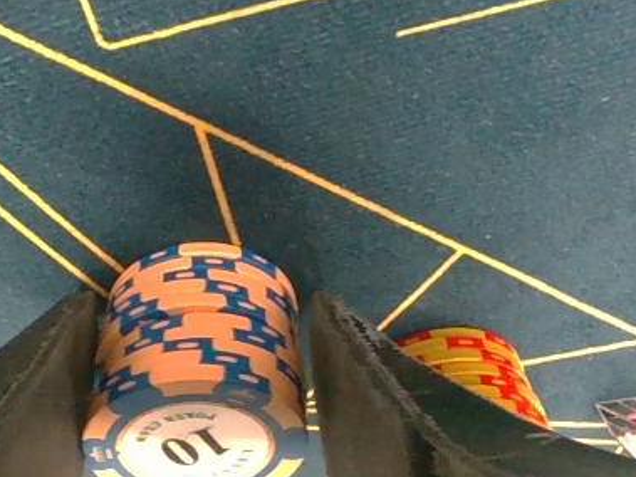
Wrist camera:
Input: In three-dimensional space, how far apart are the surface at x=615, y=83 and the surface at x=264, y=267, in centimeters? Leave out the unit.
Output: 7.0
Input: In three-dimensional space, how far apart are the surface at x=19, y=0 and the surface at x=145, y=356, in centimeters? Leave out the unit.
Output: 6.1
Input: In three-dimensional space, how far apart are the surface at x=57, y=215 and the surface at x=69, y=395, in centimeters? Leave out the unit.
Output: 3.7
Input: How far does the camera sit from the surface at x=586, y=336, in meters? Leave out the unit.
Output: 0.176
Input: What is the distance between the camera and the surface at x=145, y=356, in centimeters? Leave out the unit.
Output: 12.1
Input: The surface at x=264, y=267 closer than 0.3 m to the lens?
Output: Yes.
